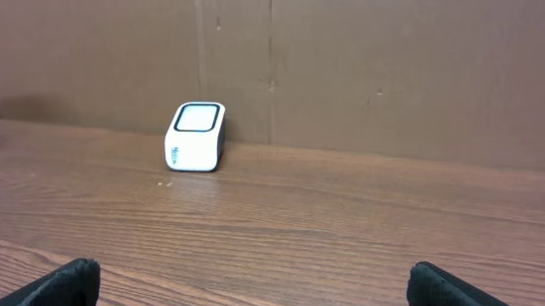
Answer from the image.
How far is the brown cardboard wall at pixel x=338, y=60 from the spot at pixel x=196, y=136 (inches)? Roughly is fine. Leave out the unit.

11

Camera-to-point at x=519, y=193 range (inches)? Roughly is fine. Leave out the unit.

19

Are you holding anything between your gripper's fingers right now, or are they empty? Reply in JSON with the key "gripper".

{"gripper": "empty"}

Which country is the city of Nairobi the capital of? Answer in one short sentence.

Nairobi is the capital of Kenya.

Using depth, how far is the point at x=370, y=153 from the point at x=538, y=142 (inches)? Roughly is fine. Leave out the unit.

10

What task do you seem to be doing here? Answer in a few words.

possibly reaching for the white object

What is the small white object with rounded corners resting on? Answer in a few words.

a brown wood-grain surface

